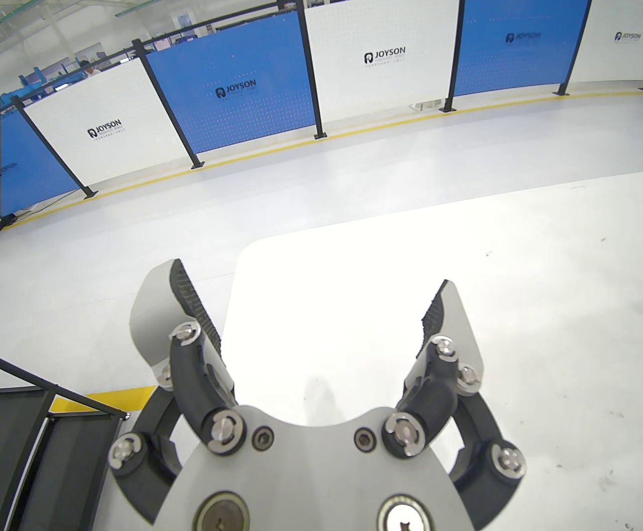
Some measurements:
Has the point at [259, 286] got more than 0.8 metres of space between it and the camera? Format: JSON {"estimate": false}
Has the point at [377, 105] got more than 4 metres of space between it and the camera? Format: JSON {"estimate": false}
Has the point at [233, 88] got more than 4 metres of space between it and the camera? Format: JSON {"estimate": false}
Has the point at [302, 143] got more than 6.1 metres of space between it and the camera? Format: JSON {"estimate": false}
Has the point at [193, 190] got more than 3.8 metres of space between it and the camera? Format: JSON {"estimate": false}
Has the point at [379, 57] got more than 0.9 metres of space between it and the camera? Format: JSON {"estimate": true}
